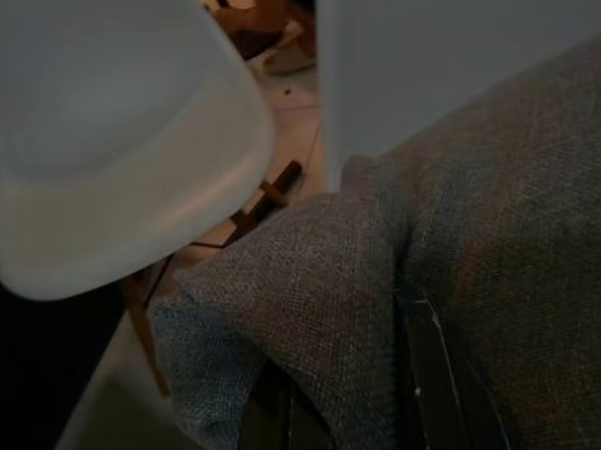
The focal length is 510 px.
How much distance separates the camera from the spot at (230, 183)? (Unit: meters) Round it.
about 0.69 meters

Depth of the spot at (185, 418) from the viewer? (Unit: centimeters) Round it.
about 9 centimeters

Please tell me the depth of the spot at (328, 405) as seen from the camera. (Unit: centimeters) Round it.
about 7 centimeters

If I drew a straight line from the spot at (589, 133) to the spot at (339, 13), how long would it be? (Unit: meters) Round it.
about 0.32 meters

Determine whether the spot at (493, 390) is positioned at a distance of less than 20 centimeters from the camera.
yes

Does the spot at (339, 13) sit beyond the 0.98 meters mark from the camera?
no

